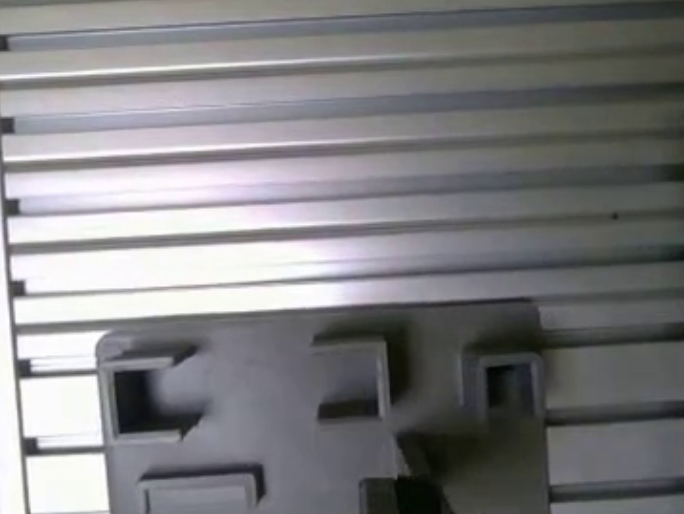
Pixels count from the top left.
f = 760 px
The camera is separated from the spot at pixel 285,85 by 37 centimetres.
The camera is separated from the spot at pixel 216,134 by 37 centimetres.
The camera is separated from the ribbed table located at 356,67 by 37 centimetres.
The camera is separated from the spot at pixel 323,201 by 37 centimetres.
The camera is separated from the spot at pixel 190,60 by 37 centimetres.
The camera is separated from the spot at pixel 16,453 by 37 centimetres.
